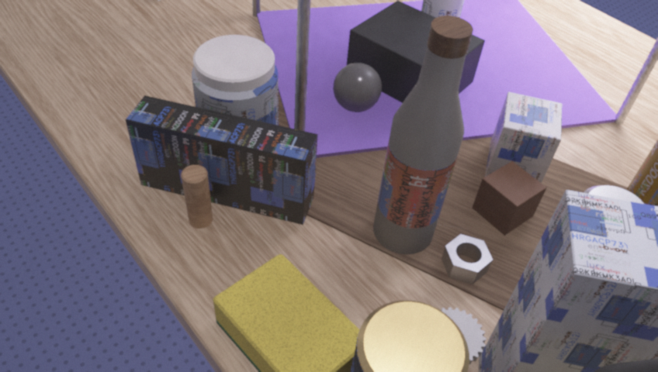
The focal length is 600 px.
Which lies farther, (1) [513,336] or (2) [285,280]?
(2) [285,280]

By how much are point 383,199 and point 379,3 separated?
1.460 feet

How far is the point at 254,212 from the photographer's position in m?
0.596

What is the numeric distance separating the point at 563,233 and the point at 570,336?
62 millimetres

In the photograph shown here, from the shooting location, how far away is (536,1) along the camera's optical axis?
93.5 centimetres

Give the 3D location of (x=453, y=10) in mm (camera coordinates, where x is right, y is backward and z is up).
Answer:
(159, -763, 225)

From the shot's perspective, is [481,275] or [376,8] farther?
[376,8]

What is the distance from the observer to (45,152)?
1.686 meters

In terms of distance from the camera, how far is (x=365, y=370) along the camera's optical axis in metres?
0.378

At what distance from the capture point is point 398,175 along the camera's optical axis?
507 millimetres

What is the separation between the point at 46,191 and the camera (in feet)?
5.202

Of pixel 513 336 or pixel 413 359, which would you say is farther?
pixel 513 336

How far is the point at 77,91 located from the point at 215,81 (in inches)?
10.04

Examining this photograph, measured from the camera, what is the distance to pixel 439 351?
386mm

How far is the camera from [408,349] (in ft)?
1.266

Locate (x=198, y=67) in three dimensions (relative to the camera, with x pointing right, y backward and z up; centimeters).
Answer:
(-12.2, -55.8, 11.1)

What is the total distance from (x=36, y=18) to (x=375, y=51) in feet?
1.553

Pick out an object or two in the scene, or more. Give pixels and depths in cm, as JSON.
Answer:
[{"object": "box", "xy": [228, 156], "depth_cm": 54.7}, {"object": "sponge", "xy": [285, 322], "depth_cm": 47.6}, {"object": "cylinder", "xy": [197, 196], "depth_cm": 54.7}, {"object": "block", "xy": [508, 198], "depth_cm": 57.2}]
